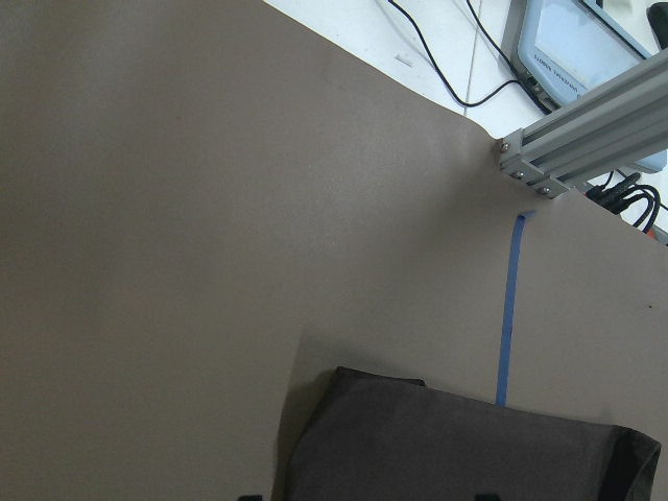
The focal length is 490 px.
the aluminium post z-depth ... 35.7 cm
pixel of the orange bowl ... no orange bowl in this image
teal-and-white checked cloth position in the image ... no teal-and-white checked cloth visible
